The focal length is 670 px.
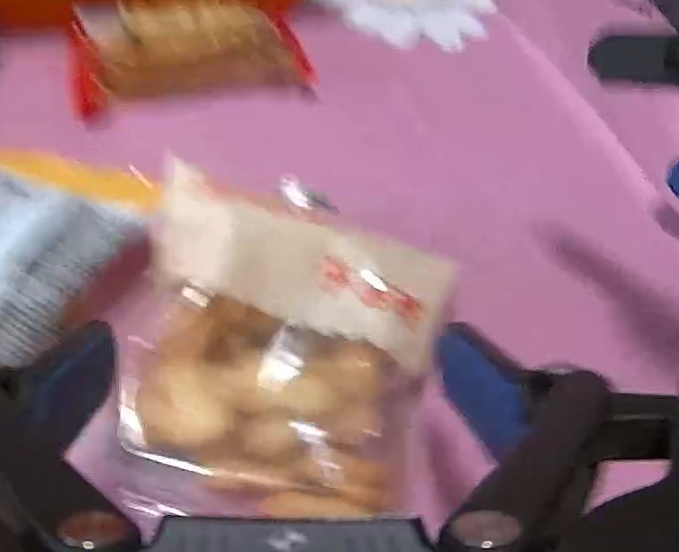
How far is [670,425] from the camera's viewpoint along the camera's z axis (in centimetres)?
8.9

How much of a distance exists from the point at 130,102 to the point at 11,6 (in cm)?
7.3

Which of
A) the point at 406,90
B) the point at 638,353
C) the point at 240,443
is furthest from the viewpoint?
the point at 406,90

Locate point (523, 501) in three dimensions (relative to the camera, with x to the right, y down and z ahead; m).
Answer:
(0.021, 0.026, 0.070)

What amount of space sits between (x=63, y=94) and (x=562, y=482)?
0.245 meters

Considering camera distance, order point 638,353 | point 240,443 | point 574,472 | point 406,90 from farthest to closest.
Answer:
point 406,90 > point 638,353 > point 240,443 > point 574,472

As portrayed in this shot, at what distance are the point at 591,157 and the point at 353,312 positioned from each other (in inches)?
7.62

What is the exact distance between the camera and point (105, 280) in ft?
0.634

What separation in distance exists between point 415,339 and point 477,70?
0.652 feet

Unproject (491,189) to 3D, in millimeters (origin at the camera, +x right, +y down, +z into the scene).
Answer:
(65, -36, 280)

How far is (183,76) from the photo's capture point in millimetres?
261

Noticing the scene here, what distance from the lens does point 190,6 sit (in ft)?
0.880

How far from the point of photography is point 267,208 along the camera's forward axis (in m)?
0.189

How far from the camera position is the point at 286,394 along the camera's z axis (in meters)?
0.171

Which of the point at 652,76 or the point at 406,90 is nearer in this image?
the point at 652,76

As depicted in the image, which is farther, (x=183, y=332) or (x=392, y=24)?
(x=392, y=24)

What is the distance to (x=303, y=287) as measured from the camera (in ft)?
0.588

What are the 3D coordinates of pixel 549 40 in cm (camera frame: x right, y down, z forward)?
(13.1, -14.0, 37.7)

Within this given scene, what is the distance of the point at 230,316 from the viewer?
0.174m

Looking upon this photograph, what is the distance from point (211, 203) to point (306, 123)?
10.4 centimetres

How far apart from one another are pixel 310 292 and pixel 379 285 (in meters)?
0.020

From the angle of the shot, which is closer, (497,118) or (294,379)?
(294,379)

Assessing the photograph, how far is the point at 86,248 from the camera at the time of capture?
0.597 ft
